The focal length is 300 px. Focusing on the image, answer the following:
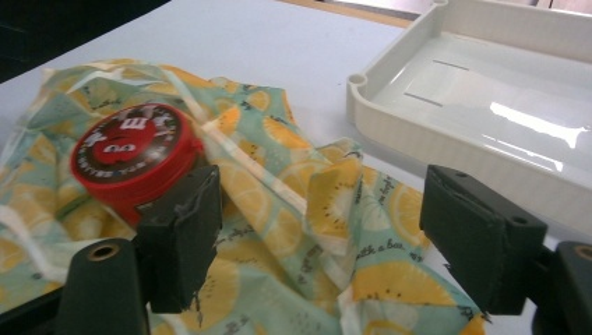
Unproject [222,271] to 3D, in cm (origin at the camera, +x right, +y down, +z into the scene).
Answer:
(-3.6, 5.2, 15.2)

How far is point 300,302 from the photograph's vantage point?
0.473 ft

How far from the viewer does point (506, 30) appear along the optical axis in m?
0.301

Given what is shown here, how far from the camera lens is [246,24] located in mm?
403

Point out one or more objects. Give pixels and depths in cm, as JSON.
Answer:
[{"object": "jar", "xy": [137, 157], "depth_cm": 15.6}]

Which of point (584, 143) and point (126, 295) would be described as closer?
point (126, 295)

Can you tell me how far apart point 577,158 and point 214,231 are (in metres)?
0.260

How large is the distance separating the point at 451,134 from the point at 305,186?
0.330 ft

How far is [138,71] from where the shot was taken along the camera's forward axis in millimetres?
225

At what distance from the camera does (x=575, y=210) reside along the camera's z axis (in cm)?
17.2

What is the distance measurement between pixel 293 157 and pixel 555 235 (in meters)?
0.167

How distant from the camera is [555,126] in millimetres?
236

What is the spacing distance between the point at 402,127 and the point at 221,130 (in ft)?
0.404

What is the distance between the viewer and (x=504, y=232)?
0.220 ft

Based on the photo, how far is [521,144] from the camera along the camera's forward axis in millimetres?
228

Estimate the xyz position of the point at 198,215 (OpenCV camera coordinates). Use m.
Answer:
(-0.025, 0.012, 0.079)

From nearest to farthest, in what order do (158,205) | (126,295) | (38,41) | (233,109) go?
1. (126,295)
2. (158,205)
3. (233,109)
4. (38,41)
